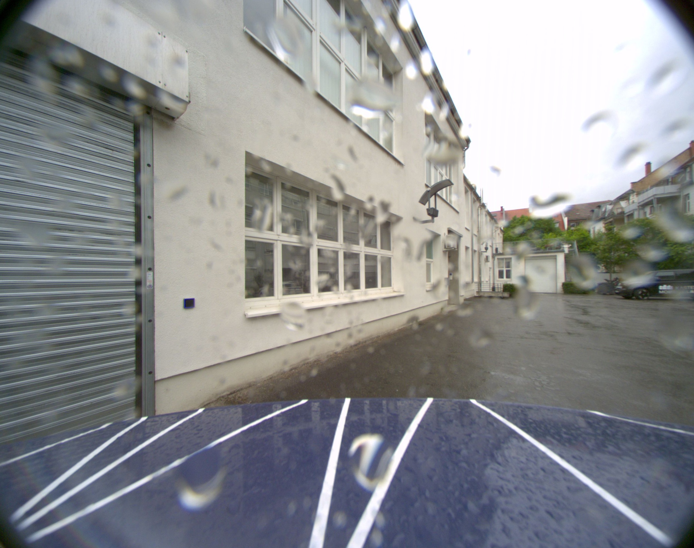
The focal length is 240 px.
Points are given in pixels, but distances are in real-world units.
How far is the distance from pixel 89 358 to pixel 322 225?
4.96m

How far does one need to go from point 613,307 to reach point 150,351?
18423 mm

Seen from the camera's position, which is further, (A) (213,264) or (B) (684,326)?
(B) (684,326)

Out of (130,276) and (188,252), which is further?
(188,252)

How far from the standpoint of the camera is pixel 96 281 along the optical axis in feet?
6.72

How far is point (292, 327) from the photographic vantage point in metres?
3.75

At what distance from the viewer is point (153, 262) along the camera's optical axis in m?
2.40

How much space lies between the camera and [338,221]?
5167 millimetres

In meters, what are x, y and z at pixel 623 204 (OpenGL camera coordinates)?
(43.13, 11.37, -38.13)

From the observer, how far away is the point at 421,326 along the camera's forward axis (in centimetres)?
784

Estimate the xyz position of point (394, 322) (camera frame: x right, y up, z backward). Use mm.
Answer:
(1249, -1221, -6573)

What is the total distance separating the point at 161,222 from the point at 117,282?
680mm

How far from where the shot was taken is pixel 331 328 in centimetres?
446

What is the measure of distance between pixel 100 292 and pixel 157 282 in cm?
40

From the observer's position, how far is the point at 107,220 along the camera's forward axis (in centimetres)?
209

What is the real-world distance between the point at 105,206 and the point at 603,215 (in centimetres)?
6011

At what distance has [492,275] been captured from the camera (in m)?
25.9

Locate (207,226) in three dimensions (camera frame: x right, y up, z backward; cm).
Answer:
(-157, 56, -272)

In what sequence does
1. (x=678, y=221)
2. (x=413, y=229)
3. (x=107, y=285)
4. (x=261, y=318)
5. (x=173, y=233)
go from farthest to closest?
(x=678, y=221)
(x=413, y=229)
(x=261, y=318)
(x=173, y=233)
(x=107, y=285)

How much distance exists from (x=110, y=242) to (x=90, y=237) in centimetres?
13

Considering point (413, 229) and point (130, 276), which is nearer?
point (130, 276)

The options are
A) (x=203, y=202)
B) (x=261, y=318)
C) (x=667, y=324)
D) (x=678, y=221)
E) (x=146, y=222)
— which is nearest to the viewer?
(x=146, y=222)

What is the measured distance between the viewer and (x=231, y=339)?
2.98 metres
